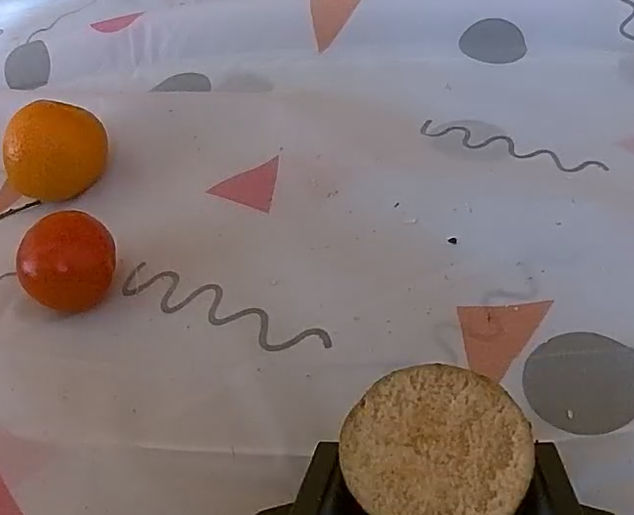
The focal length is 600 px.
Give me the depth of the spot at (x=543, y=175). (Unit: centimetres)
Estimated at 18.5 centimetres.

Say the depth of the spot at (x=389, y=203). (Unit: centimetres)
About 18.3 centimetres.

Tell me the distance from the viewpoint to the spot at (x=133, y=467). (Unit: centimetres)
About 12.7 centimetres from the camera.

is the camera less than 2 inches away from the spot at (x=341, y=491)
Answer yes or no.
No

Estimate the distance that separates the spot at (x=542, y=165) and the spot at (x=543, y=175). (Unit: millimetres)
roughly 6 millimetres

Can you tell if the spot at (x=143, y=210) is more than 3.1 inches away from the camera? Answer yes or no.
Yes

